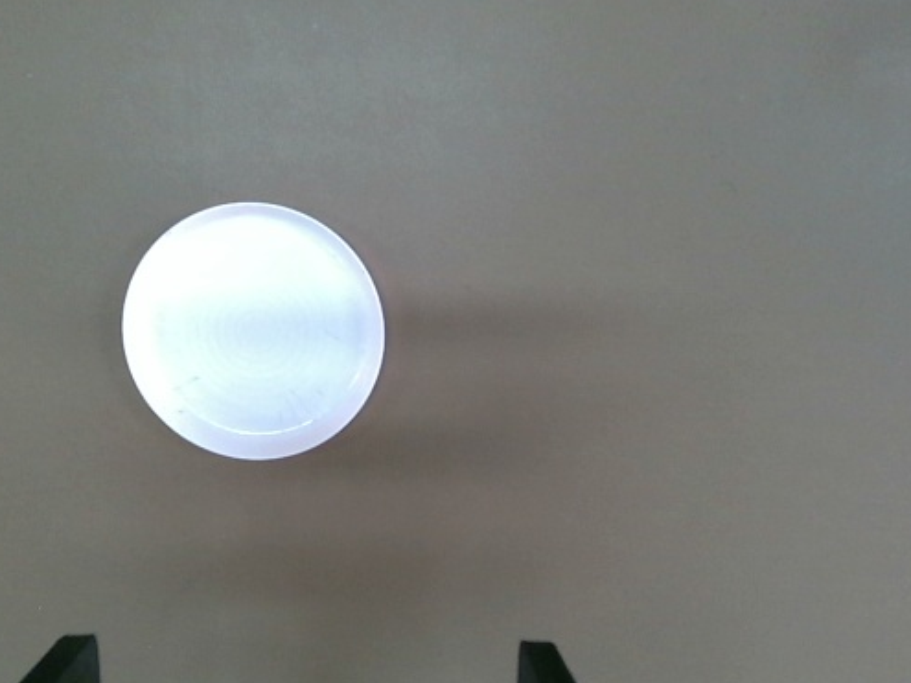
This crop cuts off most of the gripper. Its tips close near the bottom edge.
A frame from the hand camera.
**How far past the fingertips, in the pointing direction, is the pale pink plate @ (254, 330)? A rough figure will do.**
The pale pink plate: 367 millimeters.

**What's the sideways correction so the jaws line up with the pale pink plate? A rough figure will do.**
Probably 63 millimeters to the left.

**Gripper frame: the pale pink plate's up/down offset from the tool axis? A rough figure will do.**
Approximately 68 millimeters up.

